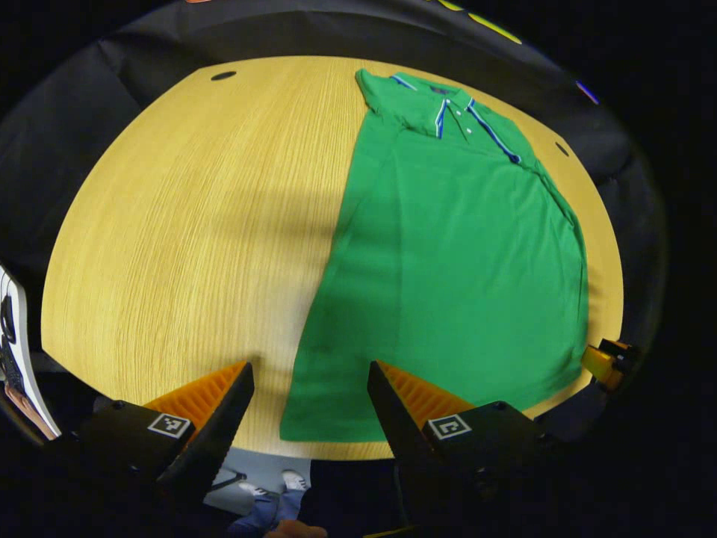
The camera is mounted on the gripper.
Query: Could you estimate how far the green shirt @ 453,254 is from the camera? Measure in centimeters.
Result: That's 20.2cm.
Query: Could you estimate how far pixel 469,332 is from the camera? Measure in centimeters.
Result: That's 18.3cm.
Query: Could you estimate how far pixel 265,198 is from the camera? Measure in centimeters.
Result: That's 19.2cm.
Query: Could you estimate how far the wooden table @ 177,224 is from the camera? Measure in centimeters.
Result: That's 17.0cm.
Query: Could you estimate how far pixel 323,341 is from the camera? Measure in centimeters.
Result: That's 16.2cm.
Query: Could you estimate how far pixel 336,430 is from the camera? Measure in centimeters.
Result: That's 14.2cm.
